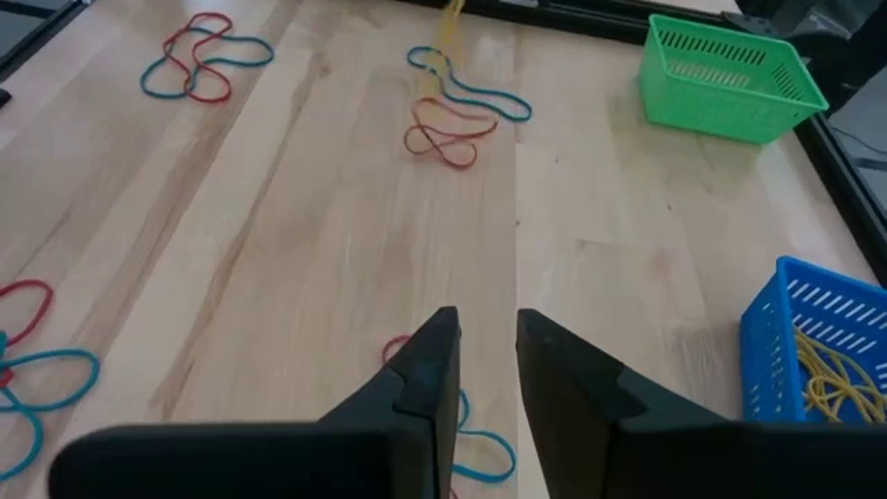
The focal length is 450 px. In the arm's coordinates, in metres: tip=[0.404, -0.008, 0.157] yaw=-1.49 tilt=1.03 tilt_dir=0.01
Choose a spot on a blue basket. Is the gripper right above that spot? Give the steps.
Blue basket: at (811, 298)
Spot straight below the gripper: (428, 477)
Offset right in the image ≈ 0.246 m
Offset up in the image ≈ 0.106 m
Image right, in the arm's axes = (cos(yaw), sin(yaw)) = (cos(-1.49), sin(-1.49)) = (0.081, -0.997)
Image up, in the arm's axes = (-sin(yaw), cos(yaw)) = (0.997, 0.081)
Move = offset right × image right + offset up × image up = 0.246 × (0.081, -0.997) + 0.106 × (0.997, 0.081) = (0.126, -0.237) m
Goal = tip + move = (0.404, -0.008) + (0.126, -0.237) = (0.530, -0.245) m
Length of the move = √(0.126² + (-0.237)²) = 0.268 m
Lined up (within 0.02 m)? 0.268 ≥ 0.02, so no
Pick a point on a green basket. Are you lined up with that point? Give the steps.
Green basket: at (718, 96)
Spot straight below the gripper: (428, 477)
Offset right in the image ≈ 0.249 m
Offset up in the image ≈ 0.308 m
Image right, in the arm's axes = (cos(yaw), sin(yaw)) = (cos(-1.49), sin(-1.49)) = (0.081, -0.997)
Image up, in the arm's axes = (-sin(yaw), cos(yaw)) = (0.997, 0.081)
Move = offset right × image right + offset up × image up = 0.249 × (0.081, -0.997) + 0.308 × (0.997, 0.081) = (0.327, -0.223) m
Goal = tip + move = (0.404, -0.008) + (0.327, -0.223) = (0.731, -0.231) m
Length of the move = √(0.327² + (-0.223)²) = 0.396 m
Lined up (within 0.02 m)? 0.396 ≥ 0.02, so no
